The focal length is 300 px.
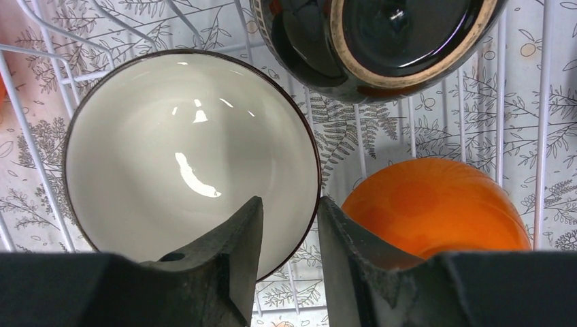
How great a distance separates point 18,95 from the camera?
0.226 meters

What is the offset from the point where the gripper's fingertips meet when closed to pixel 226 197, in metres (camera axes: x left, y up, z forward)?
(0.033, 0.002, 0.006)

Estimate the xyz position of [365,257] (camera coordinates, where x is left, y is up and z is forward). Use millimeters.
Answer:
(-18, -22, 73)

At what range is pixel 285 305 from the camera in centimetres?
24.9

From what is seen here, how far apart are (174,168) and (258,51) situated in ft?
0.331

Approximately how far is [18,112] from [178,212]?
0.161 m

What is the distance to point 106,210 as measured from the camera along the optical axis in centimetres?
13.8

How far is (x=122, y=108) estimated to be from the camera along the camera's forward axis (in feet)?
0.425

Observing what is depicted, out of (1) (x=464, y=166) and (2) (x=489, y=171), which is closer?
(1) (x=464, y=166)

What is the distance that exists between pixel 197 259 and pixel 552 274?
0.217 feet

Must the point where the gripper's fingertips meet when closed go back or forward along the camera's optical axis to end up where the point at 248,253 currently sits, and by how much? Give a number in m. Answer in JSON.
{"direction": "back", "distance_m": 0.045}

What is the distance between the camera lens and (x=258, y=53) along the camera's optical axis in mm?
200

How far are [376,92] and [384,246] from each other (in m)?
0.066

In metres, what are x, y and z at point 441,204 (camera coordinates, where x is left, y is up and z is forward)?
(-0.076, -0.019, 0.148)

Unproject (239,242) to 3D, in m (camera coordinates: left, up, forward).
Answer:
(0.016, -0.023, 0.089)

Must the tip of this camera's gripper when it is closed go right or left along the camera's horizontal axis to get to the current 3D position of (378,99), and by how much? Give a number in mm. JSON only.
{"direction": "right", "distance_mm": 40}

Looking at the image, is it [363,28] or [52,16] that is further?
[52,16]

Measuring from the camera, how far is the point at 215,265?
0.220 ft

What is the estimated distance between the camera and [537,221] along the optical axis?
8.25 inches

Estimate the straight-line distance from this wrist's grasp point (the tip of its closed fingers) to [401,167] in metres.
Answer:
0.074

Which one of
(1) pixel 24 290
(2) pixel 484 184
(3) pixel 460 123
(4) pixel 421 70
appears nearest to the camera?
(1) pixel 24 290

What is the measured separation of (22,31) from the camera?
21.3 centimetres

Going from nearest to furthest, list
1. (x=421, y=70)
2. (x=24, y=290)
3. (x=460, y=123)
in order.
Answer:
(x=24, y=290) < (x=421, y=70) < (x=460, y=123)

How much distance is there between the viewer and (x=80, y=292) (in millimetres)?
31

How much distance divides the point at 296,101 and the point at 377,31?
0.372ft

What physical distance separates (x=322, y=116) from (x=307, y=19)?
4.21 inches

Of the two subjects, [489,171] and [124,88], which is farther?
[489,171]
